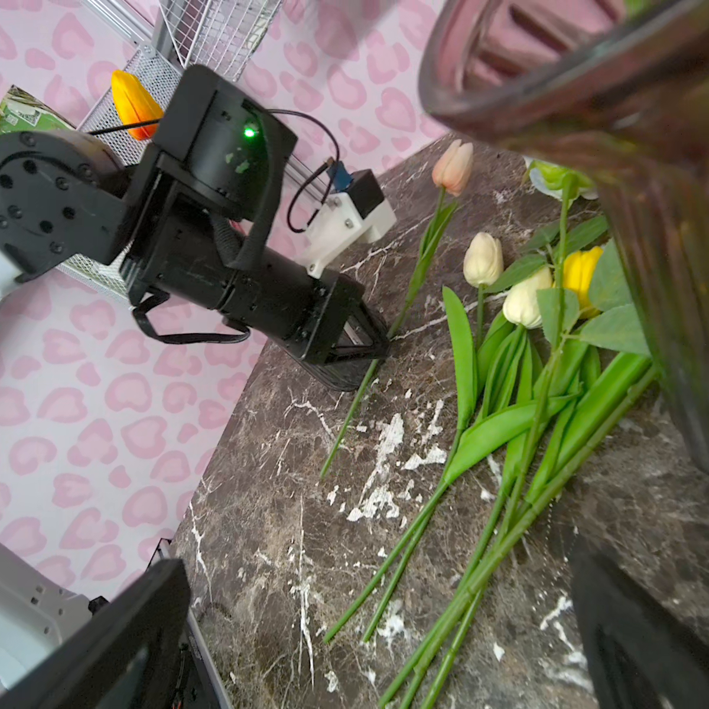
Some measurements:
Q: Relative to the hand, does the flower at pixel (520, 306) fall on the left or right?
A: right
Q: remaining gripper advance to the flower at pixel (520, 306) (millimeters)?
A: 216
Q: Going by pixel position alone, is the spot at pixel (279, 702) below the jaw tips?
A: yes
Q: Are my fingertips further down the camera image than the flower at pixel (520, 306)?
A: yes
